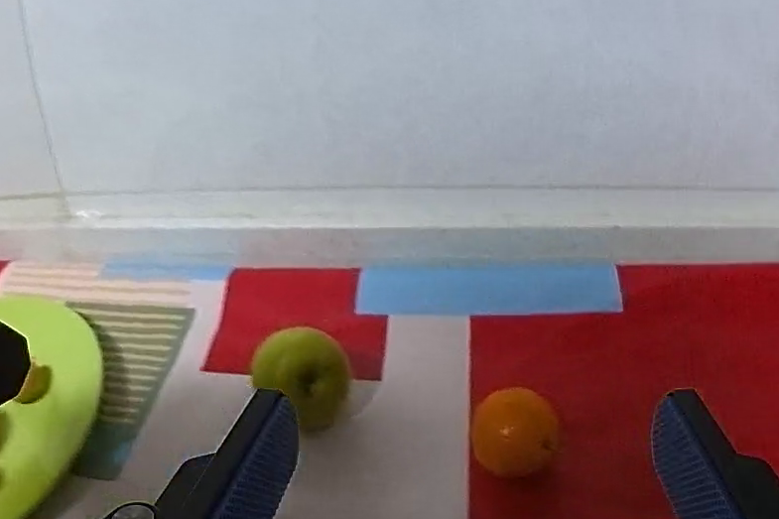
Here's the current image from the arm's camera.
Prompt: Taking x as the pixel column, increasing rightward, which object would argmax over x return: the orange near (513, 422) or the green apple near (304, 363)?
(A) the green apple
(B) the orange
Response: (B)

Prompt: If columns are counted from the image's left edge, is the green apple's column number minus the orange near (513, 422)'s positive or negative?
(A) positive
(B) negative
Response: (B)

